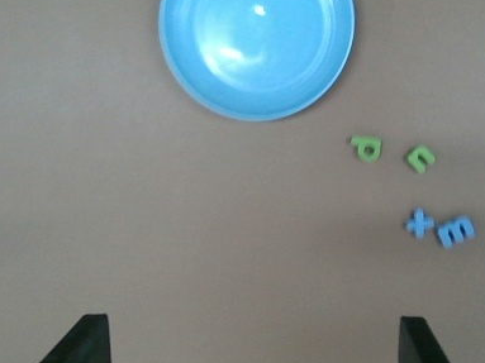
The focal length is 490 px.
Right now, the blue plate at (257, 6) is 42 cm from the gripper tips.
